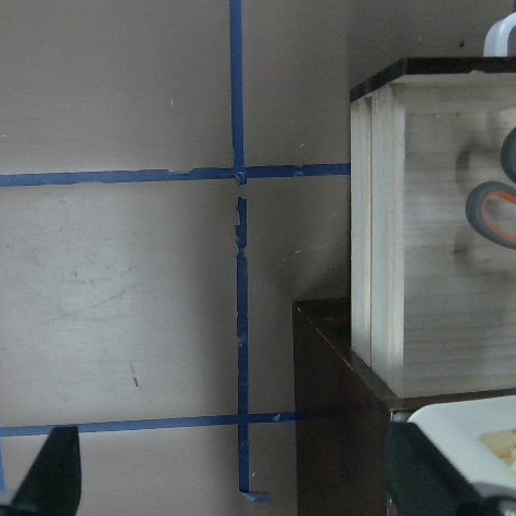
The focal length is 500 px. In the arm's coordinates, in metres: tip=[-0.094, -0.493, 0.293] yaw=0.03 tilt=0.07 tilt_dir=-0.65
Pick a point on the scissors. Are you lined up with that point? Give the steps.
Scissors: pixel (488, 190)
Spot straight below the gripper: (188, 267)
Gap right in the picture ≈ 0.201 m
Gap up in the picture ≈ 0.069 m
Picture right, in the arm's axes = (cos(yaw), sin(yaw)) = (cos(0.03), sin(0.03)) = (1.000, 0.030)
Picture up, in the arm's axes = (-sin(yaw), cos(yaw)) = (-0.030, 1.000)
Move = gap right × picture right + gap up × picture up = 0.201 × (1.000, 0.030) + 0.069 × (-0.030, 1.000) = (0.199, 0.075) m
New position = tip + move = (-0.094, -0.493) + (0.199, 0.075) = (0.105, -0.418) m
Distance to move = √(0.199² + 0.075²) = 0.213 m
Lined up (within 0.02 m)? 0.213 ≥ 0.02, so no
